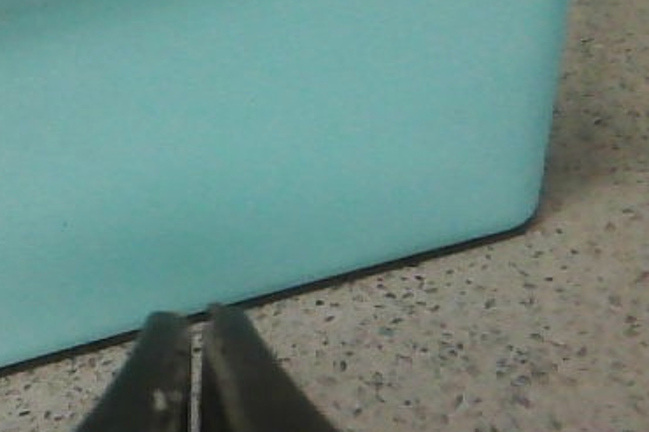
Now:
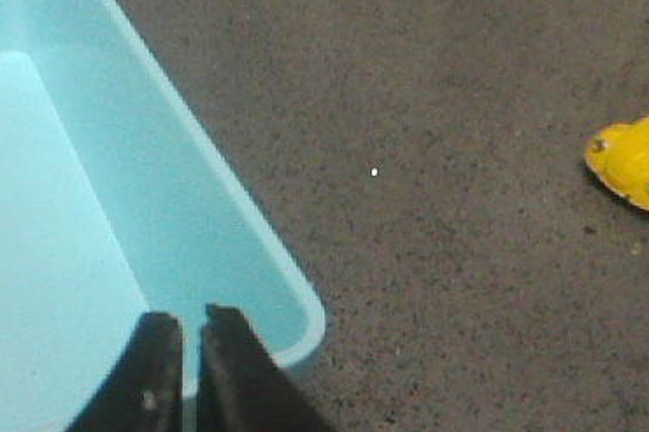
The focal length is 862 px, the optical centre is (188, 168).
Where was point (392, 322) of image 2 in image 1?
out of view
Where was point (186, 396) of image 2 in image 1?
on the gripper
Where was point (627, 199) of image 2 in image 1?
out of view
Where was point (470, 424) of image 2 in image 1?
out of view
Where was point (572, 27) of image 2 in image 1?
out of view
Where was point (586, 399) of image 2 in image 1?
out of view
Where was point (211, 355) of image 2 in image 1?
on the gripper
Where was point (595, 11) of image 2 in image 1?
out of view
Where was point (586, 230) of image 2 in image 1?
out of view
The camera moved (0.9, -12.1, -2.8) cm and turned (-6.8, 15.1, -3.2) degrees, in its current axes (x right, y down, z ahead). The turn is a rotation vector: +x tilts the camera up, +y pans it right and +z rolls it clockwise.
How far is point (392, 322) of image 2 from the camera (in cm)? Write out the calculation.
Match in image 1: out of view, so can't triangulate
Estimated depth ~ 32.6 cm
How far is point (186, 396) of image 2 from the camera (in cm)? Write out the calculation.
Match in image 1: it moves with the camera, so can't triangulate
Estimated depth ~ 9.8 cm
